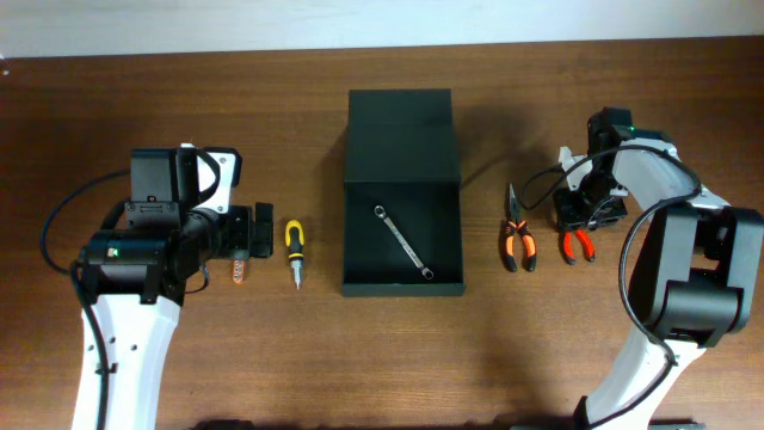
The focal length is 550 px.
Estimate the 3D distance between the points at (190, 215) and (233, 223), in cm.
5.7
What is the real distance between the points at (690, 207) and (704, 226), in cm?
3.4
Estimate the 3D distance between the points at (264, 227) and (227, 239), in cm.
4.6
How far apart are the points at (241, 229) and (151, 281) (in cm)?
19.2
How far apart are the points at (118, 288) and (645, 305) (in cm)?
48.0
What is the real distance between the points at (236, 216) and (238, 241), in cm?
2.9
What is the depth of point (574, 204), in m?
0.860
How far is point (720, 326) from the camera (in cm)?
51.7
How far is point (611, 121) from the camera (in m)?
0.783
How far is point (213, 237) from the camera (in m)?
0.584
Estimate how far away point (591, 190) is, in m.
0.800
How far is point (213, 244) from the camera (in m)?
0.585
